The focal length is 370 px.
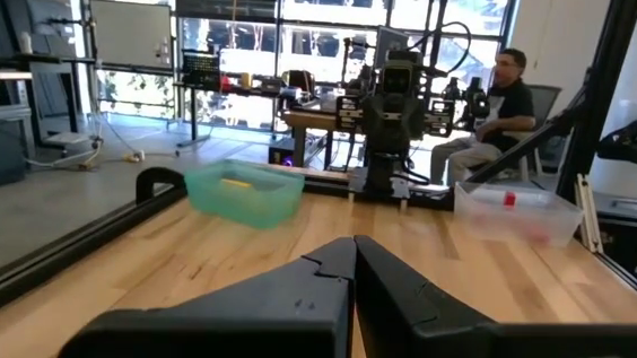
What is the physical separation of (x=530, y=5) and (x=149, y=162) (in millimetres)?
4027

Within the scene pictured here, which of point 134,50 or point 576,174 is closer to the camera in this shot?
point 576,174

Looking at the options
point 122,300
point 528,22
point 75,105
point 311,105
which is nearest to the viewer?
point 122,300

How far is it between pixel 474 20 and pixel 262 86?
228.2 centimetres

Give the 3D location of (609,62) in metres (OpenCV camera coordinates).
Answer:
(0.514, -0.205, 0.647)

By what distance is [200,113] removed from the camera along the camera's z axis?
14.774ft

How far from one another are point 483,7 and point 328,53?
164.6 centimetres

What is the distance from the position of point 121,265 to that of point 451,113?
52.4cm

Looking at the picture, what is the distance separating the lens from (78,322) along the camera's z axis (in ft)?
1.14

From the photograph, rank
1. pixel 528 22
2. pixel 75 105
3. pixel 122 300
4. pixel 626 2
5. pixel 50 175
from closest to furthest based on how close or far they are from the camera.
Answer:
pixel 122 300 → pixel 626 2 → pixel 50 175 → pixel 528 22 → pixel 75 105

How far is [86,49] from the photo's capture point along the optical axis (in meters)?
3.92

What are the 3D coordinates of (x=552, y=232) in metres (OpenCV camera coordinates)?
(0.396, 0.090, 0.613)

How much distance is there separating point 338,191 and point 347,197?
2.2cm

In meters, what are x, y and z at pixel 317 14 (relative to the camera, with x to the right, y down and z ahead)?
(-0.007, -1.766, 3.958)

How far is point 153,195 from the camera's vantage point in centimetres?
69.7

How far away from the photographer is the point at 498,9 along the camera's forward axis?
372.1 cm

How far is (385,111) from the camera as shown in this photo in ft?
1.93

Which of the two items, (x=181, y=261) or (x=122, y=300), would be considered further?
(x=181, y=261)

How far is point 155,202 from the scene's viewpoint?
2.014 feet

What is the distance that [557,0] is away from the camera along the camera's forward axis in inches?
139.10

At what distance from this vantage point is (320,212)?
671mm

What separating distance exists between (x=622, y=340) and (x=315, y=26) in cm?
426.6

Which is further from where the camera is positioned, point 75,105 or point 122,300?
point 75,105
